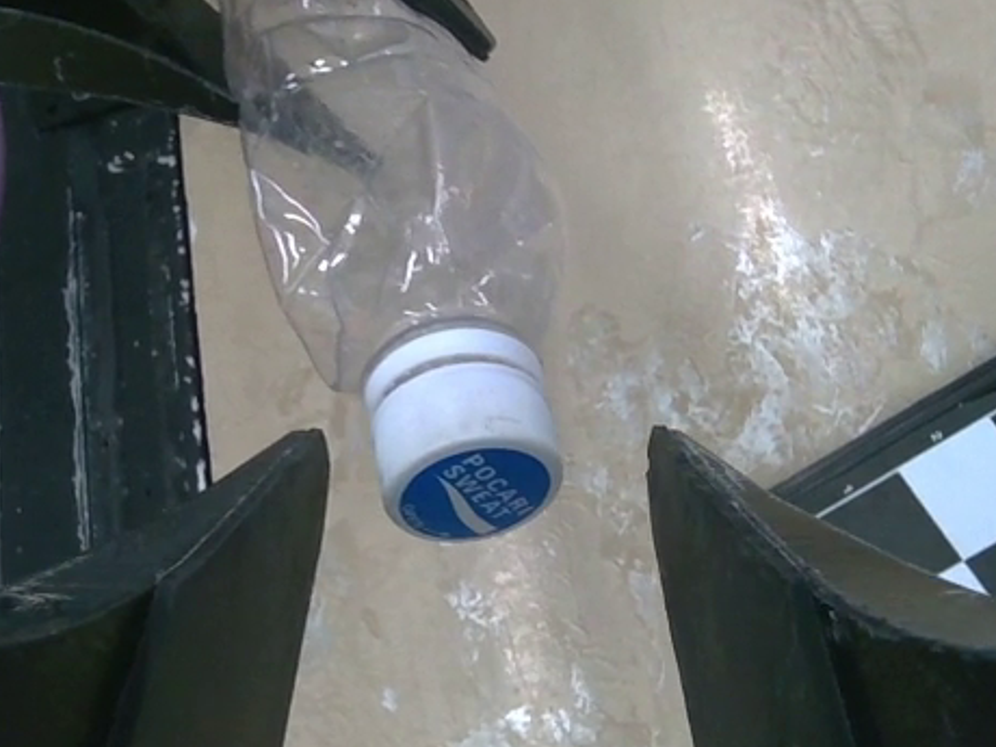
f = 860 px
Prompt: The cap at (466, 453) won't move. To reach it, does the bottle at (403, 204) go up or down in the image?
[A] up
[B] down
Response: B

Prompt: Does the cap at (466, 453) measure over 7 cm across?
[A] Yes
[B] No
Response: B

